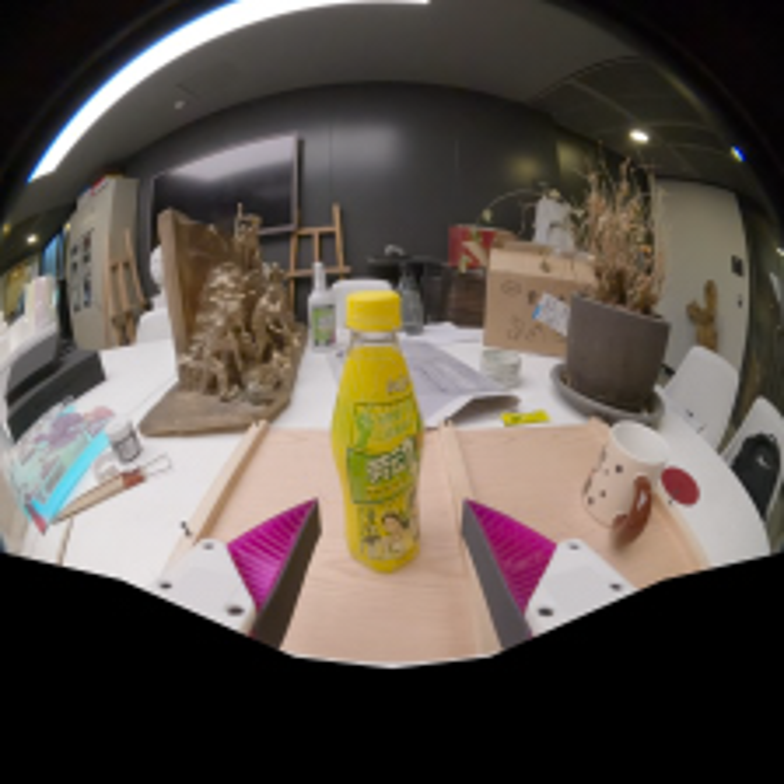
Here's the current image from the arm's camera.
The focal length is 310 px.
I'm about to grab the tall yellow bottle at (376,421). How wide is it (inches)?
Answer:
2.2 in or so.
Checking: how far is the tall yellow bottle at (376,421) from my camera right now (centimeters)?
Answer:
17.7 cm from the camera.
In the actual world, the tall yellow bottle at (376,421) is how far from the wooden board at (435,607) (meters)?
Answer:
Around 0.168 m.
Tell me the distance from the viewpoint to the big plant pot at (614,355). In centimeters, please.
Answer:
I'd say 41.0 cm.
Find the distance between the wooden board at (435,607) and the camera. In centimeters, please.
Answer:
It's about 20.4 cm away.
